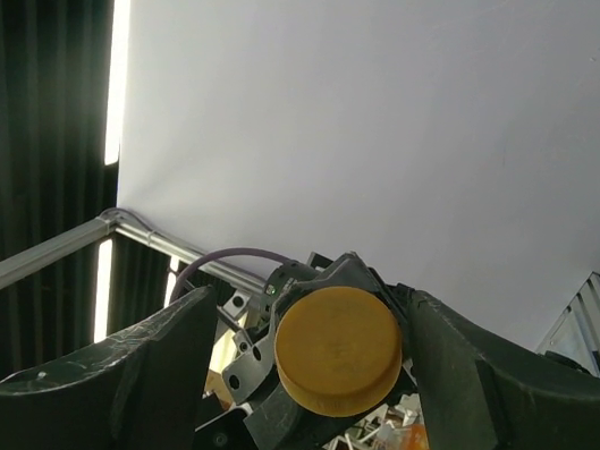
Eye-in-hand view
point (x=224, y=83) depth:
0.81 m
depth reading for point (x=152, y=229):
1.01 m
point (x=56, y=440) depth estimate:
0.06 m
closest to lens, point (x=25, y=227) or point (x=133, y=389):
Point (x=133, y=389)
